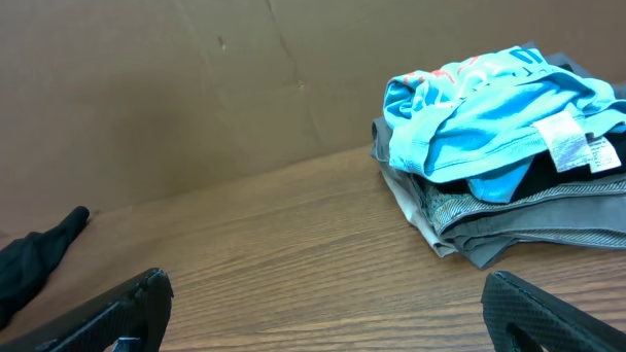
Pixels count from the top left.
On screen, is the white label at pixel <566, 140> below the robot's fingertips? no
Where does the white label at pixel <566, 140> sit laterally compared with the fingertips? 188 millimetres to the right
